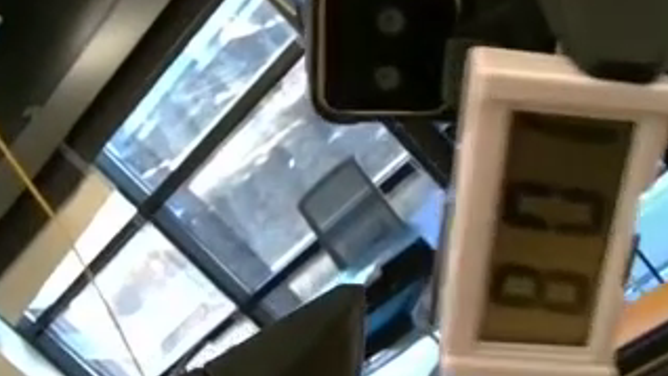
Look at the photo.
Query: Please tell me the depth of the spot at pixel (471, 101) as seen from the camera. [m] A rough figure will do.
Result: 0.1 m.
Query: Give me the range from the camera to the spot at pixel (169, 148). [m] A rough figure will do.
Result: 4.0 m.
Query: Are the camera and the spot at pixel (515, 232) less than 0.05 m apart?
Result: No.
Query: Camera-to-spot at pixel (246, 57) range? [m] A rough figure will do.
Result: 3.6 m.
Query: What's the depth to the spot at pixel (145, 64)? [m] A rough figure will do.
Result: 3.8 m.
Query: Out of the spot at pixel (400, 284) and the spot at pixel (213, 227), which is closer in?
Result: The spot at pixel (400, 284).
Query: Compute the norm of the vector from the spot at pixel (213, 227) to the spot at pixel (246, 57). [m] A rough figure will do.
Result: 1.0 m.
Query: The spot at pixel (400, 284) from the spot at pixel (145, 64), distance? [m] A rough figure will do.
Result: 2.3 m.
